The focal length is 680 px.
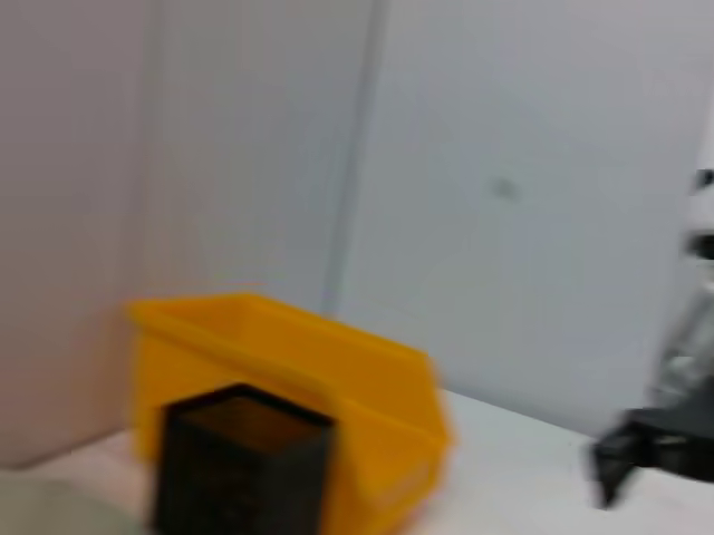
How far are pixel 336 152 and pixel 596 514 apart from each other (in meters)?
0.522

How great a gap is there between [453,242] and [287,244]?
20.7 centimetres

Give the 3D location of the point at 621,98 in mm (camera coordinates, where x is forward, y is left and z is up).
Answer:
(772, -307, 194)

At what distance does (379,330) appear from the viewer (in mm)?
889

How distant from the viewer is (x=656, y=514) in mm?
626

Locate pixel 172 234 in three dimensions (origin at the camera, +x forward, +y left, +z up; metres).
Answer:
(0.613, 0.159, 0.032)

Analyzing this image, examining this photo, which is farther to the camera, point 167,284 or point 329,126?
point 329,126

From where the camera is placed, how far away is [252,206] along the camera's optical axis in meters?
0.734

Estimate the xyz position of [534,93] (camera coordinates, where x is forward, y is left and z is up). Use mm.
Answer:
(800, -217, 208)

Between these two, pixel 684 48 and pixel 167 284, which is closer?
pixel 167 284

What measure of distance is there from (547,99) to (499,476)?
432 mm

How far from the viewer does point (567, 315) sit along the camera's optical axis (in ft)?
2.668

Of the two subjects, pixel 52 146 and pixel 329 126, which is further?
pixel 329 126

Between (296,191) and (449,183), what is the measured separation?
18.9 cm

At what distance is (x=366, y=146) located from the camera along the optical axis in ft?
2.853

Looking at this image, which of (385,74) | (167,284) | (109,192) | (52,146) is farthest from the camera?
(385,74)

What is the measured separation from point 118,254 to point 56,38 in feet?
0.569

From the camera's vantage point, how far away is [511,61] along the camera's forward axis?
80.4 cm

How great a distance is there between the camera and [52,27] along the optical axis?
0.447 metres

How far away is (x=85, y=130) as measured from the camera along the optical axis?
1.615ft

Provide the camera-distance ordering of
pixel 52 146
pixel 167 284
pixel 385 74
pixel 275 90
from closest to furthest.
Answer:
pixel 52 146, pixel 167 284, pixel 275 90, pixel 385 74

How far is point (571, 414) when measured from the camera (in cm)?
82.2

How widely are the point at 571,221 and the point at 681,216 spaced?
0.377ft
